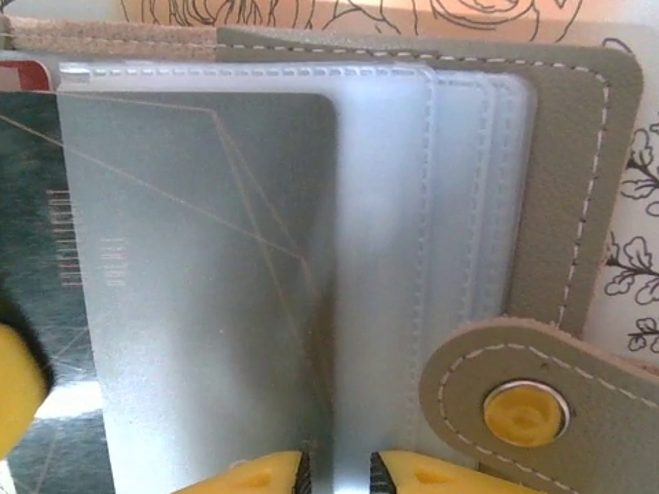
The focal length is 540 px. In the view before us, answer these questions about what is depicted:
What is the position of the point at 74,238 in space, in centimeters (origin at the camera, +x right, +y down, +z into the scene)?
(-4.1, -0.1, 8.8)

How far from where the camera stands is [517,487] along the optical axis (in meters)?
0.071

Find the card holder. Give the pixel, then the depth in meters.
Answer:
(575, 215), 0.068 meters

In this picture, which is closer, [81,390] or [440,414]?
[440,414]

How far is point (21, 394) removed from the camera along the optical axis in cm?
8.9

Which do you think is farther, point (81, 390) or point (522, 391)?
point (81, 390)

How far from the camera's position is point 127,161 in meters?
0.081

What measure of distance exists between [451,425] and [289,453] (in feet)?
0.088

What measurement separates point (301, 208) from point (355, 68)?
0.067 feet

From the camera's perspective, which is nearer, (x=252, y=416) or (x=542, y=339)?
(x=542, y=339)

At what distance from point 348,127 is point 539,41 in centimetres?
2.7

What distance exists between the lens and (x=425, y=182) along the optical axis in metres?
0.073

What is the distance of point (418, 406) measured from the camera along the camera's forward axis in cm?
8.4

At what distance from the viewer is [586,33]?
0.226ft

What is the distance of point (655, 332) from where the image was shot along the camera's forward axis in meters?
0.074

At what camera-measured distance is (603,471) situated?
70 millimetres

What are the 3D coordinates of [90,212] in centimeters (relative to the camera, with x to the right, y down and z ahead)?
(-3.8, -0.5, 8.5)
